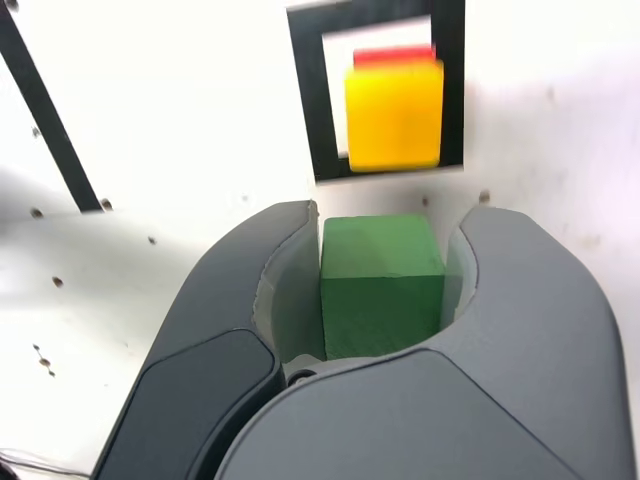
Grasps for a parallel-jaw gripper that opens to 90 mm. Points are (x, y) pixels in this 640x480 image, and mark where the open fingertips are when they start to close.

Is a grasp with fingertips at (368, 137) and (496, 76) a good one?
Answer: No

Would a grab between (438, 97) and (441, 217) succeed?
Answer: No

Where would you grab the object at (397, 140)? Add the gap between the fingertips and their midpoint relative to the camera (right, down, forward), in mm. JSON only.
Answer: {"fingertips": [[327, 112], [456, 106]], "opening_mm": 64, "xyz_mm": [37, -66, 197]}

